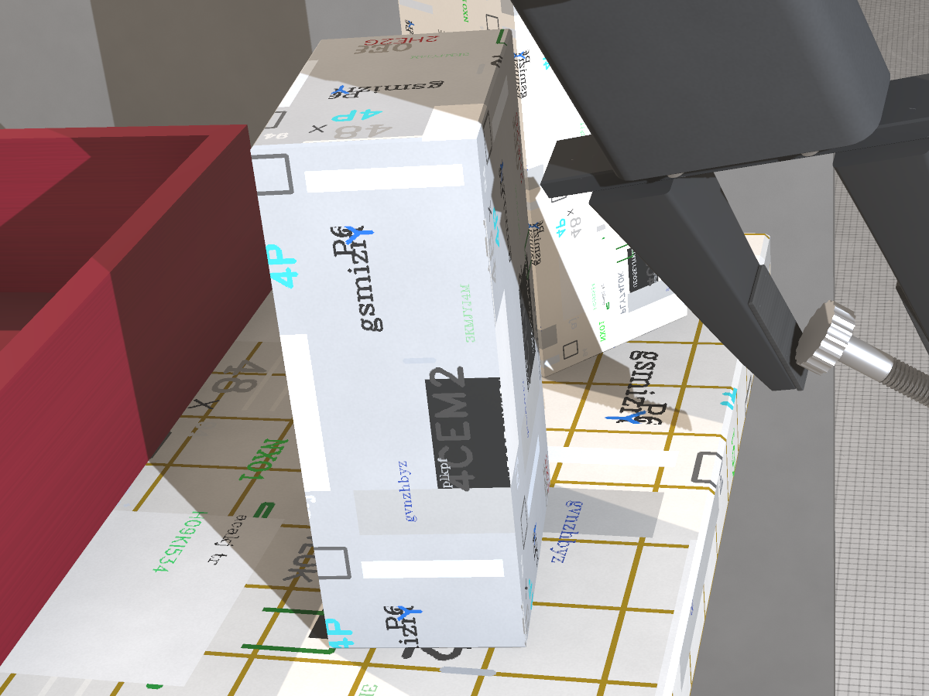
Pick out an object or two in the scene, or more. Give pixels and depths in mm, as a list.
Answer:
- box (410, 336): 467 mm

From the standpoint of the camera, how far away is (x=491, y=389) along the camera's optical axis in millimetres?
471

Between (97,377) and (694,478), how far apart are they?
8.01 inches

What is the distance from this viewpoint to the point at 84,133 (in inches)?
28.96

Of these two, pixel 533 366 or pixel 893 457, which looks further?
pixel 893 457

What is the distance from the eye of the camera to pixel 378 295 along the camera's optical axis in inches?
18.21

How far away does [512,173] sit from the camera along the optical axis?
0.511 metres

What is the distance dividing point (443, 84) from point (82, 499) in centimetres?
20.0

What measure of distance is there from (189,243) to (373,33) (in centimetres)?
46.6

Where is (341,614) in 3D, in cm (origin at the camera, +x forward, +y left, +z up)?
(51.2, 3.6, -7.8)

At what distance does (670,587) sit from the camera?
1.740 ft

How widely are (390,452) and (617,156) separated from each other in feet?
0.387

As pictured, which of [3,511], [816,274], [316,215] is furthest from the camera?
[816,274]

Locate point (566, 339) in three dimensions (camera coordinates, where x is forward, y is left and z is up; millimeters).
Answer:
(659, -38, 3)

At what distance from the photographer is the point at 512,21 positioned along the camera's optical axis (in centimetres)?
59.8

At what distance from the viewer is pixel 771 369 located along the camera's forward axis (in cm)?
46.7

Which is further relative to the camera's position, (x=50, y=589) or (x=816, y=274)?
(x=816, y=274)

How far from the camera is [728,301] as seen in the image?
448mm
